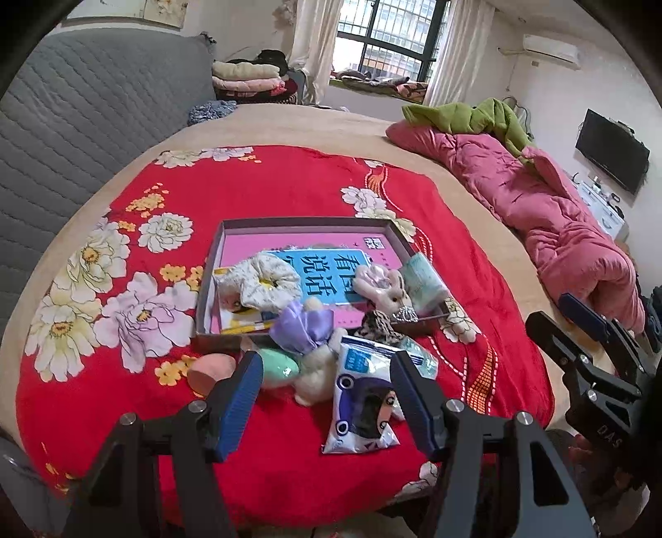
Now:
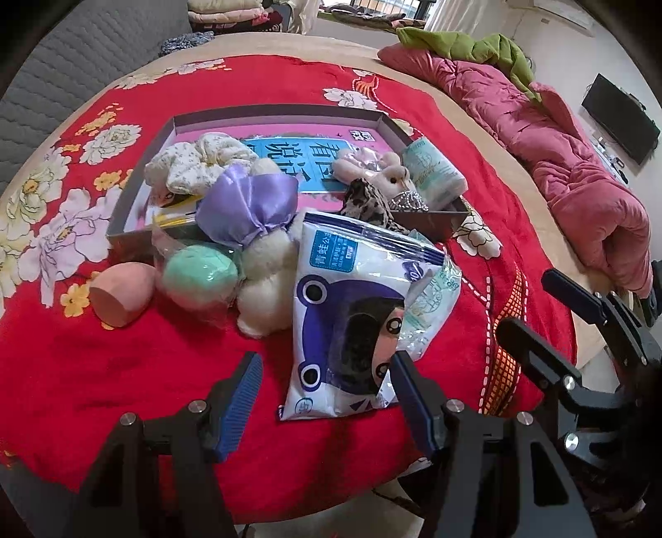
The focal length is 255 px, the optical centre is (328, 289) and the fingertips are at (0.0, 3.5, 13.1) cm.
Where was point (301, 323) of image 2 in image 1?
[338, 399]
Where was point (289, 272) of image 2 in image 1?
[329, 368]
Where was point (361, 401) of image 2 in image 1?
[371, 443]
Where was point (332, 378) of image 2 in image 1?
[355, 429]
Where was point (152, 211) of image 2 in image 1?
[226, 315]
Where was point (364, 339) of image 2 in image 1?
[373, 407]
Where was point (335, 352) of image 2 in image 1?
[356, 415]
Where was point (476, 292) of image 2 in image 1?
[455, 369]
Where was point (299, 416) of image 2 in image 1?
[334, 451]
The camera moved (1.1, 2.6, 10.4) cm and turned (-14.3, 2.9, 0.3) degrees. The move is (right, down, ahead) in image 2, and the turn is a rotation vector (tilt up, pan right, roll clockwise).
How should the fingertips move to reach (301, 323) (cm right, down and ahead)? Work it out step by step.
Match in image 1: (338, 399)
Lens distortion: small
Corrected for the turn = (338, 399) rotated by (14.3, -2.9, -0.3) degrees = (325, 329)
Shift in x = 325 - 301 = 24 px
Pixels from centre = 325 - 328 = -3 px
Depth = (focal length * move right - pixels from centre * move ahead) / shift = (255 * 1.1 - (-3) * 10.4) / 24 = (280.5 - (-31.2)) / 24 = 311.7 / 24 = 13.0 cm
Right of the camera = (x - centre x) * depth / focal length = (301 - 328) * 13.0 / 255 = -1.4 cm
Down from the camera = (y - centre y) * depth / focal length = (323 - 289) * 13.0 / 255 = 1.7 cm
Offset = (right, down, depth) - fingertips = (-1.4, 1.7, 13.0) - (0.0, 3.5, 13.1) = (-1.4, -1.8, -0.1) cm
Is that point where the fingertips would close? maybe
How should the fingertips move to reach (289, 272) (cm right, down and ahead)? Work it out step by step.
Match in image 1: (329, 368)
Lens distortion: too large to triangulate
Depth by eye ≈ 14.2 cm
Right of the camera = (x - centre x) * depth / focal length = (289 - 328) * 14.2 / 255 = -2.2 cm
Down from the camera = (y - centre y) * depth / focal length = (272 - 289) * 14.2 / 255 = -0.9 cm
Offset = (right, down, depth) - fingertips = (-2.2, -0.9, 14.2) - (0.0, 3.5, 13.1) = (-2.2, -4.4, 1.1) cm
Is that point where the fingertips would close? no
